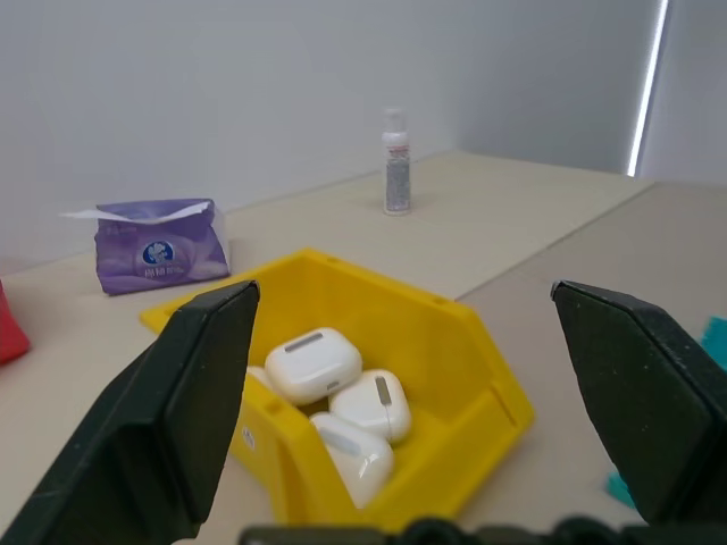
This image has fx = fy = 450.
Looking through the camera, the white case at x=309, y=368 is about 24.5cm away.
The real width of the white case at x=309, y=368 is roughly 5.0cm.
